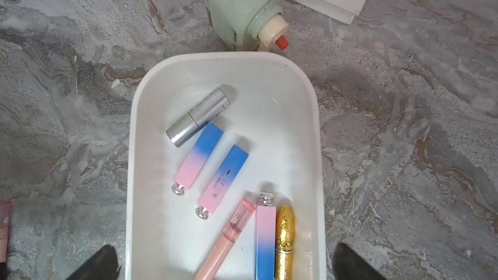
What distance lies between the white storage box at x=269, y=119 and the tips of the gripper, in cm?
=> about 18.2 centimeters
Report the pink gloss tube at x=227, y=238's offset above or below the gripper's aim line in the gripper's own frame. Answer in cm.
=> down by 11.3 centimeters
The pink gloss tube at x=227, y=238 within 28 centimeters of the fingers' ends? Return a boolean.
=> true
